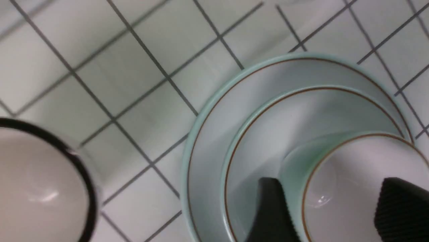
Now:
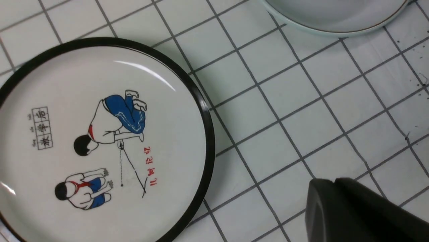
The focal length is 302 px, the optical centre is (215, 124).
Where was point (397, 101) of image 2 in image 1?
out of view
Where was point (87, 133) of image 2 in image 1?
out of view
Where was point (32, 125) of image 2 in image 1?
out of view
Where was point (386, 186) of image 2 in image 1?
out of view
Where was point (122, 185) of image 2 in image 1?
out of view
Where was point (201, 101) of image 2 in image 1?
out of view
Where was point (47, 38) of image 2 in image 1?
out of view
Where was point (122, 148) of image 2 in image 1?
out of view
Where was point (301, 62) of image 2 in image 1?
out of view
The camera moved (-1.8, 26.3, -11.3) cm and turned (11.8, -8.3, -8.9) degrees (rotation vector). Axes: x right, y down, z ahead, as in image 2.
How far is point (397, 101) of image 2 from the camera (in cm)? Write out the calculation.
In image 1: out of view, so can't triangulate
Depth by eye ≈ 29.6 cm
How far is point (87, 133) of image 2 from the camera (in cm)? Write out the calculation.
In image 1: out of view, so can't triangulate
Depth by eye ≈ 26.2 cm
